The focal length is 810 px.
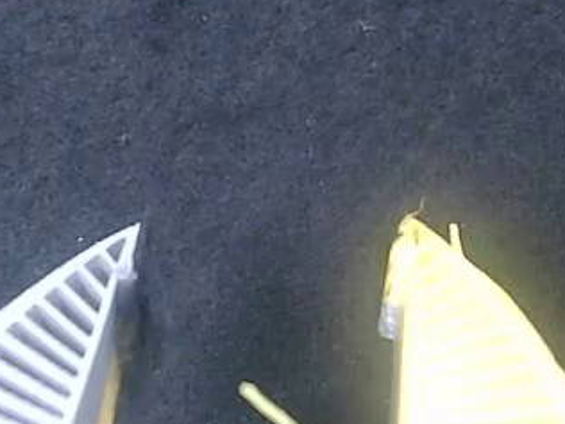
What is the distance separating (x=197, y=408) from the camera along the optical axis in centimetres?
16.9

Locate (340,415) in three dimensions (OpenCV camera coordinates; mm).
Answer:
(12, 42, 175)

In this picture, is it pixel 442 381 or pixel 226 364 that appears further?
pixel 226 364

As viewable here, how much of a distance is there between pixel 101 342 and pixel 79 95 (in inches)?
3.09

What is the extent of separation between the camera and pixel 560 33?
195 mm

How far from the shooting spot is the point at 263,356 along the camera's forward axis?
17.3 cm

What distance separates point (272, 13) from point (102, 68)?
4.1 centimetres

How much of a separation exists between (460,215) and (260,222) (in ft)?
0.148

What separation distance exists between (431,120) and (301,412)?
0.230ft

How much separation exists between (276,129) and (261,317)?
0.041 m

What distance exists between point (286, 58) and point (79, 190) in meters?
0.055

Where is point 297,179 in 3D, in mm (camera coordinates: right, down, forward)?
(3, -7, 179)

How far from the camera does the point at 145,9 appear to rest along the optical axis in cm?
17.7

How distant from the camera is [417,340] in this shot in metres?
0.110

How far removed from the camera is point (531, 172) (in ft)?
0.621

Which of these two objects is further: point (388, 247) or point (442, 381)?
point (388, 247)

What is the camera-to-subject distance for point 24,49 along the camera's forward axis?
17.1cm

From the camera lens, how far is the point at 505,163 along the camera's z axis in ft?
0.618

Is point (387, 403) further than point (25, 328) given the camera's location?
Yes

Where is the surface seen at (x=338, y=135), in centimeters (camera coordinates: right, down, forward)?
(1.3, -1.7, 18.2)

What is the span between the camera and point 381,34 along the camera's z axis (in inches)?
7.36
